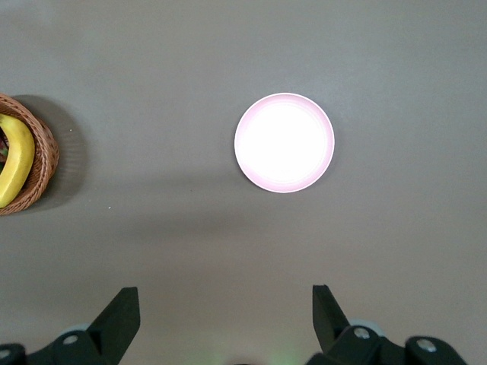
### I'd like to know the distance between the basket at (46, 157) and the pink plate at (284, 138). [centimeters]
It's about 47.0 cm.

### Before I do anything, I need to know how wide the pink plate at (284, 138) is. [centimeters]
19.5 cm wide.

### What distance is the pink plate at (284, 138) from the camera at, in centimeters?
59.1 cm, roughly.

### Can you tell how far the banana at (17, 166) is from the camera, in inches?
Roughly 22.9 in from the viewpoint.

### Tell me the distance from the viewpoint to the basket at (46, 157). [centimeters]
It's about 57.1 cm away.

